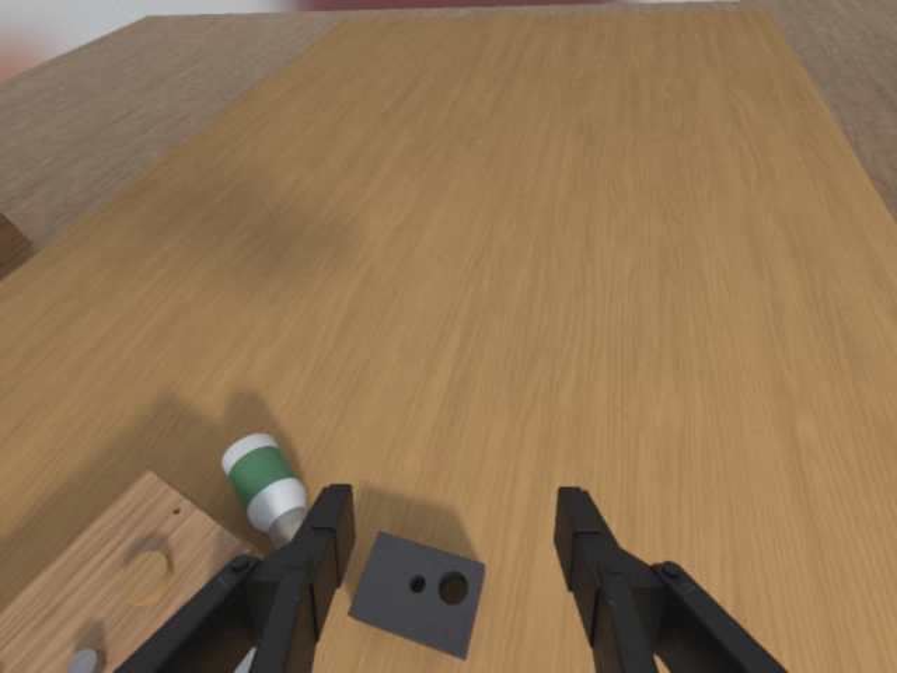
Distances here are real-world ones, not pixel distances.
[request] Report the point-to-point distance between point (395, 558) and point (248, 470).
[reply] 13 cm
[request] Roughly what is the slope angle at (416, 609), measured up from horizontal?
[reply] 0 deg
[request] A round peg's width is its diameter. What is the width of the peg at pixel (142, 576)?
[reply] 3 cm
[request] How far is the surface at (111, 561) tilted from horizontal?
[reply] 0 deg
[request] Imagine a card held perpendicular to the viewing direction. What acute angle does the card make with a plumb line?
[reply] 50 deg
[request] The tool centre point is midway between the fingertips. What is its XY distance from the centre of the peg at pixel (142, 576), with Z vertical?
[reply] 20 cm
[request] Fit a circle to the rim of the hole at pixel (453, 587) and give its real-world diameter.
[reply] 2 cm
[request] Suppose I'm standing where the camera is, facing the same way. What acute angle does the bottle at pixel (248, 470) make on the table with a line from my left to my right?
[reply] 50 deg
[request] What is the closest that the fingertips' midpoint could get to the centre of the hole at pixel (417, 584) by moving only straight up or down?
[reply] 4 cm
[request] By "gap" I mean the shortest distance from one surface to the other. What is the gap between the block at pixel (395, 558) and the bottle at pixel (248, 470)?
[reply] 5 cm
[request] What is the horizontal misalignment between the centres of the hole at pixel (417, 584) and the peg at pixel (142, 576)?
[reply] 16 cm
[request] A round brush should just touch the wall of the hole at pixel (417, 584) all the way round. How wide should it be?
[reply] 1 cm
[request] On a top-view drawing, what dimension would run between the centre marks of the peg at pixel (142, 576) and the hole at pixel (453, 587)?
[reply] 19 cm
